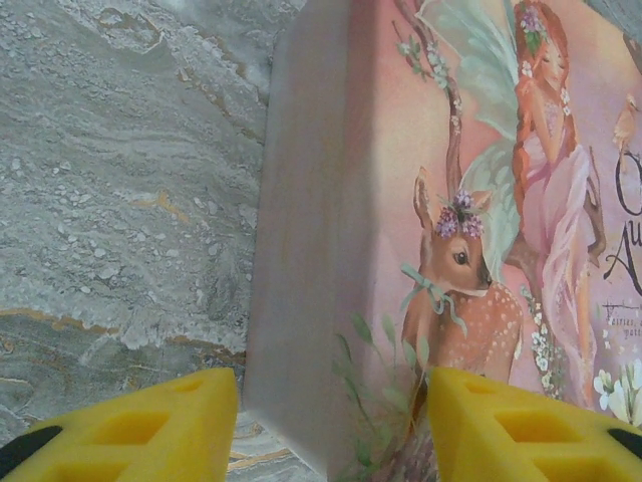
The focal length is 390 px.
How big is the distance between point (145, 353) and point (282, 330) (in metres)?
0.05

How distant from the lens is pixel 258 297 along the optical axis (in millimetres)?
155

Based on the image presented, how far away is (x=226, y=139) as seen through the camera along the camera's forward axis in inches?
6.48

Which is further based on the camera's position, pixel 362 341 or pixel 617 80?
pixel 617 80

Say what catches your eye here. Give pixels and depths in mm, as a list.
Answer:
- book (482, 222): 112 mm
- table (121, 201): 142 mm

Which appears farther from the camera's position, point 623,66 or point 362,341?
point 623,66

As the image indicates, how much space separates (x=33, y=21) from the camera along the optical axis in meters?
0.13

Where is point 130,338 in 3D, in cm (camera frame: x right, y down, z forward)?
(-6.7, 3.5, 13.9)

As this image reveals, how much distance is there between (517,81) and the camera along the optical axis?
0.13 meters

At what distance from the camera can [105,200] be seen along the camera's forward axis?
0.14 meters

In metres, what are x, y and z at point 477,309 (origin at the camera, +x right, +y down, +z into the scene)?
(0.044, 0.019, 0.108)

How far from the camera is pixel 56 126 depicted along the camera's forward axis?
13.4 cm

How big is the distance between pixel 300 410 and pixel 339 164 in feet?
0.24

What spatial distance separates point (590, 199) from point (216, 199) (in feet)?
0.47

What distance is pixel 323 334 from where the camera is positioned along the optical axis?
0.340 feet

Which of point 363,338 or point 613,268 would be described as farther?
point 613,268

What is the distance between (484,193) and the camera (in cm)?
11.3

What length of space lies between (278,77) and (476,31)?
0.08 meters
